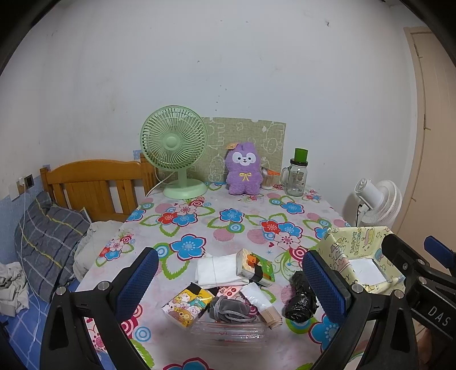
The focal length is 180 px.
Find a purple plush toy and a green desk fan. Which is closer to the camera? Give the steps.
Purple plush toy: pixel (244, 178), depth ≈ 64.1 cm
Green desk fan: pixel (173, 135), depth ≈ 47.5 cm
Depths: 47.5 < 64.1
Closer: green desk fan
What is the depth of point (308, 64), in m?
0.559
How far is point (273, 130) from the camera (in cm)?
69.8
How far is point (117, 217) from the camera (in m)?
0.814
